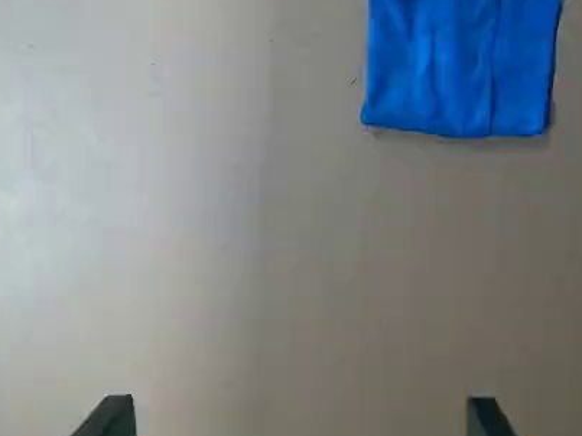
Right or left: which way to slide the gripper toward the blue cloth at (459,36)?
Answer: Right
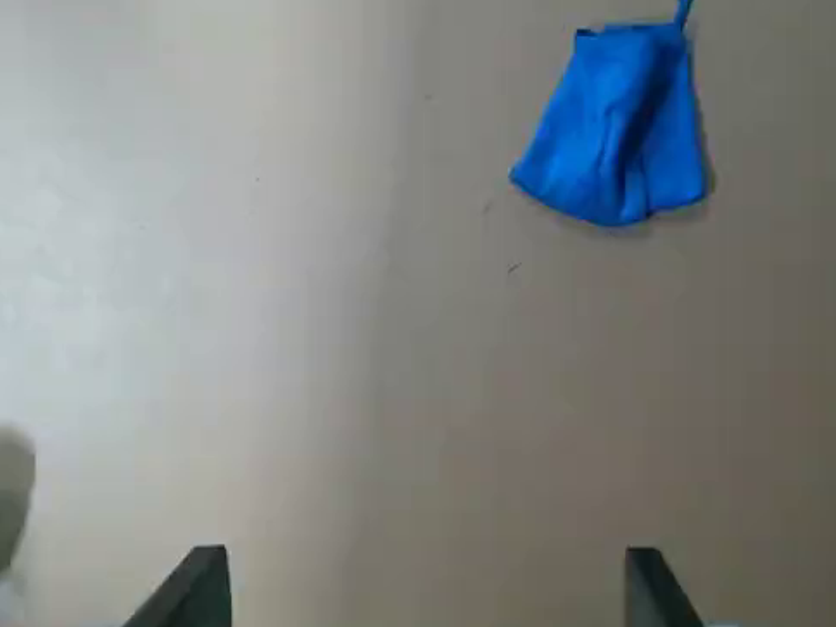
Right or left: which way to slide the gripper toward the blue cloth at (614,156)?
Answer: Right
